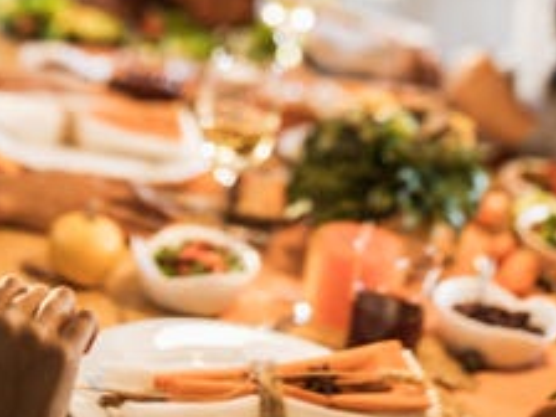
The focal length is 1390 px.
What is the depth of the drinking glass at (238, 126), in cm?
174.1
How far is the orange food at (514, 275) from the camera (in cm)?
168.8
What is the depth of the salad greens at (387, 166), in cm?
165.1
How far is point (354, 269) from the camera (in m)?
1.512
